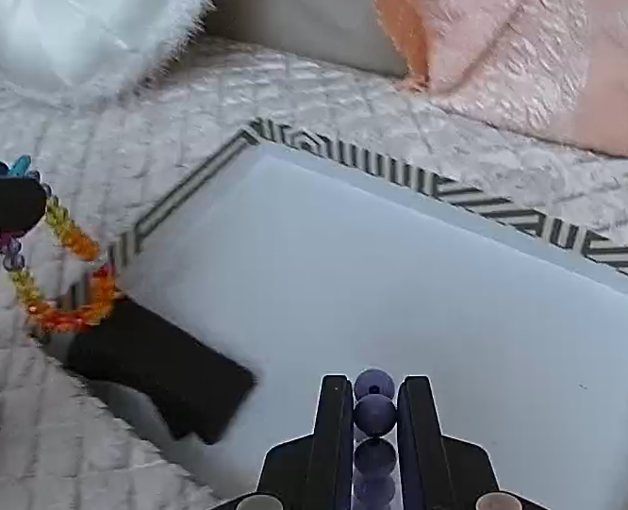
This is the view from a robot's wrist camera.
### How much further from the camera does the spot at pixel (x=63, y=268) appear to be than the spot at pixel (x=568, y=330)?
The spot at pixel (x=63, y=268) is farther by 0.096 metres.

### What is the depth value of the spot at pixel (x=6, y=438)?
Its depth is about 0.306 metres.

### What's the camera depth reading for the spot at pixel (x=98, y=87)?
Looks like 0.514 metres.

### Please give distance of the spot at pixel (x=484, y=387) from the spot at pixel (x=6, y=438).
I'd say 0.280 metres.

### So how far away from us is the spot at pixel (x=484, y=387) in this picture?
0.290 metres, roughly.

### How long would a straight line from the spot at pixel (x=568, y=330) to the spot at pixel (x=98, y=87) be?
My estimate is 0.456 metres.

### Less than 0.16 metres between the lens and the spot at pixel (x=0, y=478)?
No.

